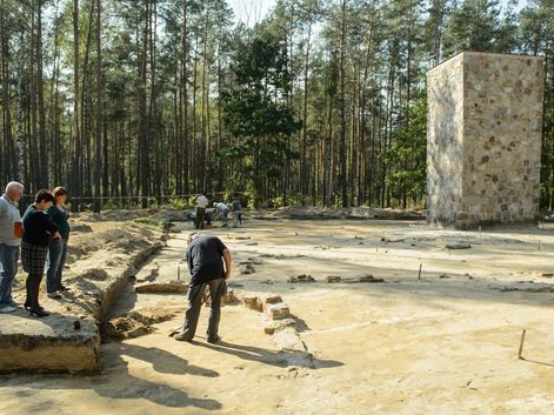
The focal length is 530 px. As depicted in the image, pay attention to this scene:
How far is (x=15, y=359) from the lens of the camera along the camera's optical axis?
5.29 meters

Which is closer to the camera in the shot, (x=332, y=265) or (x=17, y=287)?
(x=17, y=287)

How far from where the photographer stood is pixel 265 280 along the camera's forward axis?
1016cm

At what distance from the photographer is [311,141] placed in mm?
47959

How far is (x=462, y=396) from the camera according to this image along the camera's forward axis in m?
4.22

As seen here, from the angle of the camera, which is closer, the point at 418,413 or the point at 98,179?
the point at 418,413

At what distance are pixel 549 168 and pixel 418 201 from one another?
12496 millimetres

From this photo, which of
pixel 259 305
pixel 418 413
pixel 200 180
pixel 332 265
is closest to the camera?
pixel 418 413

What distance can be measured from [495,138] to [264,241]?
10130 millimetres

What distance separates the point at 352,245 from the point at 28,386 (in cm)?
1194

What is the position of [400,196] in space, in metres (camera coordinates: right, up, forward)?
(10.84, 0.92, 45.88)

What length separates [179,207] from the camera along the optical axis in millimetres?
29743

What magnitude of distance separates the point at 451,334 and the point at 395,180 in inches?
1083

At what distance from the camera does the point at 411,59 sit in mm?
39482

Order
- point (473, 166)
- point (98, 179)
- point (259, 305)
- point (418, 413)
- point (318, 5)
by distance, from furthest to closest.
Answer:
point (318, 5) → point (98, 179) → point (473, 166) → point (259, 305) → point (418, 413)

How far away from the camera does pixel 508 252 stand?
13.9m

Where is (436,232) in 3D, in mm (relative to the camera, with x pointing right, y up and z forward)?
(6125, -946, 19912)

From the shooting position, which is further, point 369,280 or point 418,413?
point 369,280

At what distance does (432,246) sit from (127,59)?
25753 millimetres

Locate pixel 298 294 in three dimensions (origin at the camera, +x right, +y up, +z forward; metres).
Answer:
(0.35, -1.44, 8.71)

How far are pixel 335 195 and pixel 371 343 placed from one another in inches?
1392

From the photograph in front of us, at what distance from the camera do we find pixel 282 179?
52353mm

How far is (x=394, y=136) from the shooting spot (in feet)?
102
